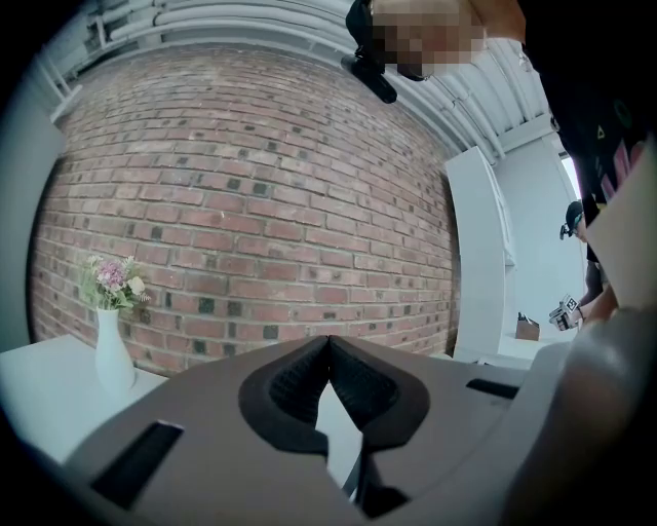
[request] Which of the point at (423,139) and the point at (276,219) is at the front, depth-wise?
[reply] point at (276,219)
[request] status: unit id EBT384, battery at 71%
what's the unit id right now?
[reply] the unit id is EBT384.
[request] Which one is less deep in the scene, the brick wall at (257,207) or the point at (363,383)?
[reply] point at (363,383)
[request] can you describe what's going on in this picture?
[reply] this is a wide fisheye view of a room with a big brick wall and white pipes along the ceiling. a vase of flowers stands on a white surface at the left, and the gripper fills the bottom of the view. on the right there are people in dark clothes near some white furniture.
[request] Between the point at (217,271) and the point at (395,147), which is further from where the shot was taken?
[reply] point at (395,147)
[request] What's the camera depth reading for the point at (447,295) in cm? Digits only.
[reply] 78.9
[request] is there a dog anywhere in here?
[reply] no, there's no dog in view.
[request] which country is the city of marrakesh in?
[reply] marrakesh is in morocco.
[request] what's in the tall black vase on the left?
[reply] the vase is white, and it holds flowers
